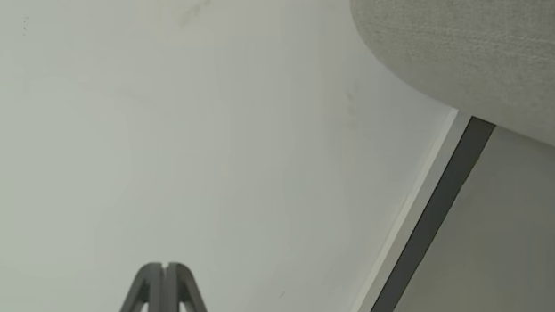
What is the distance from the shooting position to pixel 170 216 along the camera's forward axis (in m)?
0.589

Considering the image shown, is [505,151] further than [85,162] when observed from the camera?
Yes

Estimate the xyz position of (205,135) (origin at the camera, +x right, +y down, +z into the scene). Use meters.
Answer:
(-0.094, -0.027, 0.574)

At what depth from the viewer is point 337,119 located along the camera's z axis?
0.622m

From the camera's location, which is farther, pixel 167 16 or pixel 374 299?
pixel 374 299

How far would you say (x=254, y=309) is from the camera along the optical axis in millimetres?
672

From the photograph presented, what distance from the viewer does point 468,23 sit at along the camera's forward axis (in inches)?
11.51

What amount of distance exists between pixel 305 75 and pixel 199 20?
0.147m

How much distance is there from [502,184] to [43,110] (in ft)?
2.015

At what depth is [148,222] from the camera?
1.911 ft

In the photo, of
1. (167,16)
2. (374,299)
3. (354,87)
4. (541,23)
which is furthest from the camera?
(374,299)

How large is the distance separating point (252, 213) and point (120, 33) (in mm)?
291

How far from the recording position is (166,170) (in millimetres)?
571

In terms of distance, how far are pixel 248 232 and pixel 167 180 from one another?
14.4 cm

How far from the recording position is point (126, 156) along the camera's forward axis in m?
0.550

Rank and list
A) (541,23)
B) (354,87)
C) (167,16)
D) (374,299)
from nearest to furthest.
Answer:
1. (541,23)
2. (167,16)
3. (354,87)
4. (374,299)

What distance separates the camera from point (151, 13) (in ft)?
1.697

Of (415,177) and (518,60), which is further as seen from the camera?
(415,177)

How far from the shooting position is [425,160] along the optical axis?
2.231 feet

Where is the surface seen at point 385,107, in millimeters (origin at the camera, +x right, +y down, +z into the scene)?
(135, -59, 637)

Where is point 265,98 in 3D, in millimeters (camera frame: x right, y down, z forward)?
(-18, -71, 585)

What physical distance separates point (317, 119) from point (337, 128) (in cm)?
3.1

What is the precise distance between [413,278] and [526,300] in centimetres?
19.3
